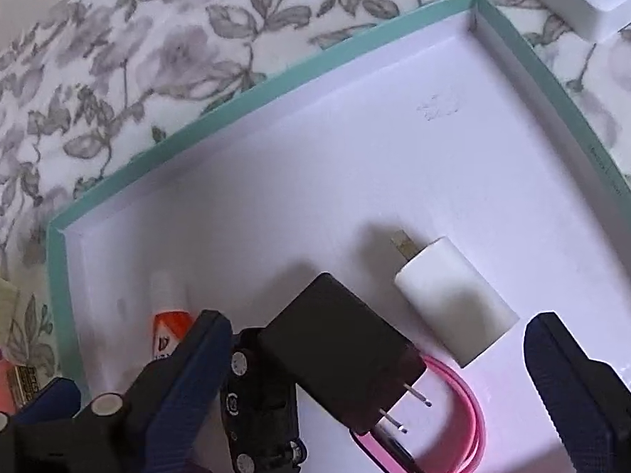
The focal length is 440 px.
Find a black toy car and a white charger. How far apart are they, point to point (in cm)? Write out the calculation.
Black toy car: at (260, 428), depth: about 15.6 cm
White charger: at (456, 300), depth: about 14.7 cm
Difference across the image: about 9.5 cm
Depth difference = 15.6 - 14.7 = 0.9 cm
Distance = sqrt(difference across the image^2 + depth difference^2) = sqrt(9.5^2 + 0.9^2) = 9.5 cm
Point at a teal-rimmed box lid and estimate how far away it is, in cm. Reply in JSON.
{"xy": [552, 94], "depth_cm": 19.0}
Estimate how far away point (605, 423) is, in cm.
6.2
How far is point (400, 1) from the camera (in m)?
0.256
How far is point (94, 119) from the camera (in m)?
0.284
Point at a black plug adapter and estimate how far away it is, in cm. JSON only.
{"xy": [342, 353], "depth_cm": 14.8}
